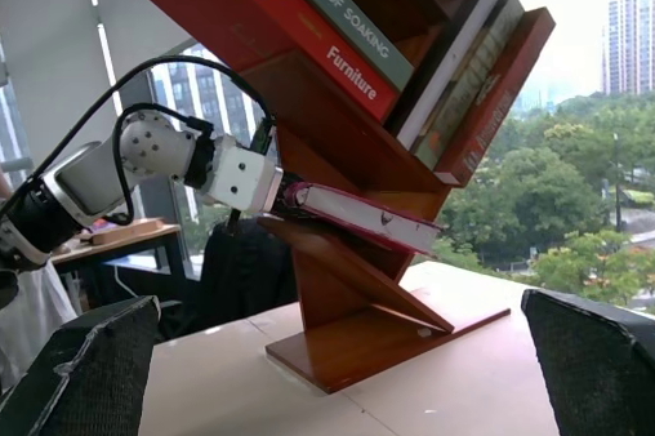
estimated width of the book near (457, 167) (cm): 3.2
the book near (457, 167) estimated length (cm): 19.8
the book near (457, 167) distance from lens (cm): 49.9
